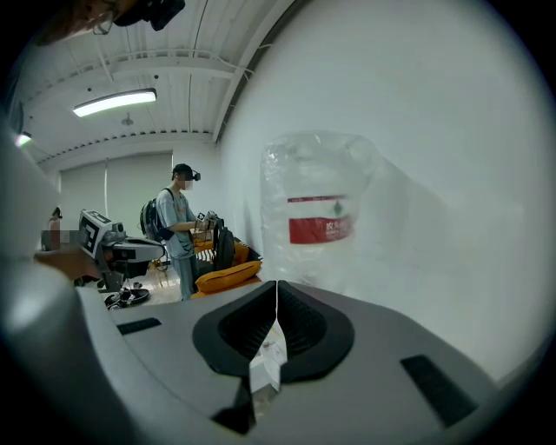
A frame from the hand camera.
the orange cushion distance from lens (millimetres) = 864
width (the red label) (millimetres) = 52
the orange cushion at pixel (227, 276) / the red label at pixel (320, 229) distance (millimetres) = 856
